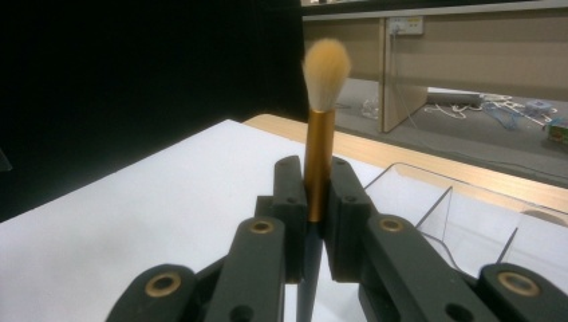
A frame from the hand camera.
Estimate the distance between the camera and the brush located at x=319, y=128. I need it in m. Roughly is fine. 0.09 m
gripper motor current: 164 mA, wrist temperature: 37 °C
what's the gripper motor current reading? 164 mA
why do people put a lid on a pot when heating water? a lid traps heat and steam, so the water boils faster.
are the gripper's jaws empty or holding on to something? they're closed around something.
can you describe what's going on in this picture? a dark gripper is holding a makeup brush with pale bristles and a gold-coloured band above a white surface with a wooden edge. a clear divided container sits on the right. behind it there's a desk or partition with cables lying on the floor, and the left side is mostly black.
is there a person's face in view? no, there's no face in view.
